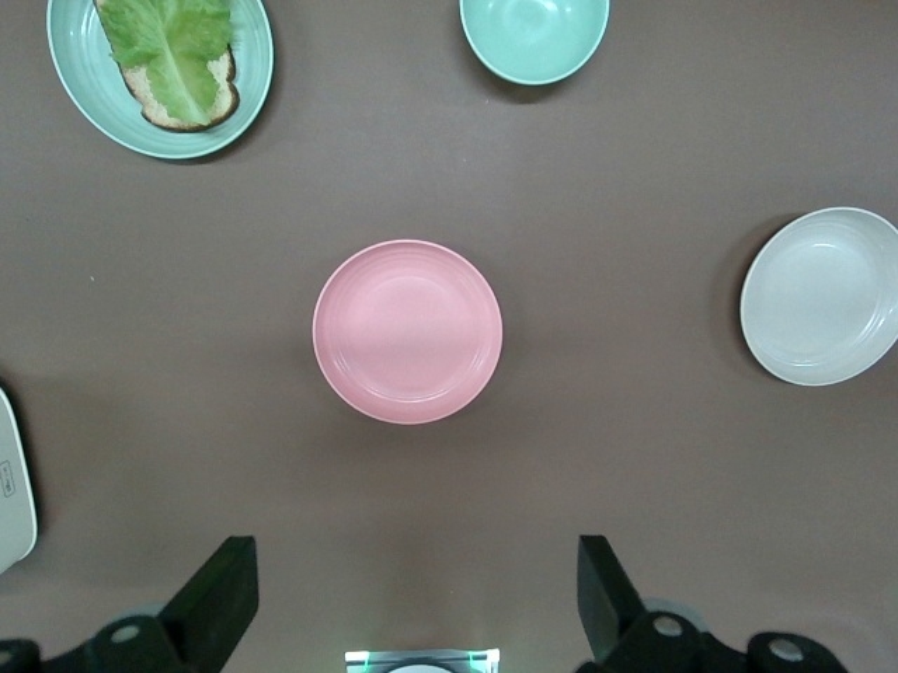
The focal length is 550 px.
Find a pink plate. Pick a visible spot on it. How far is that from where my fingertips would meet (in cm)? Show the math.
Where the fingertips would meet: pixel (419, 548), depth ≈ 16.4 cm
Pink plate: pixel (409, 332), depth ≈ 59.0 cm
Ahead = object depth − fingertip depth = 59.0 − 16.4 = 42.6 cm
Right of the fingertips ≈ -3.8 cm
Down from the fingertips ≈ -7.3 cm
Total distance = √(ahead² + right² + down²) = √(42.6² + (-3.8)² + (-7.3)²) = 43.4 cm
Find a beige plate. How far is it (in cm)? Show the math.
Location: (824, 295)
Edges: (818, 211), (818, 386)
Size in pixels = 386 − 211 = 175 px
True size ≈ 19.5 cm
Distance = focal length × true size / size in pixels = 550 × 19.5 / 175 = 61.3 cm
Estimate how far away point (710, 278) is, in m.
0.594
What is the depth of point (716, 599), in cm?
69.1
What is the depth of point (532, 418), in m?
0.622
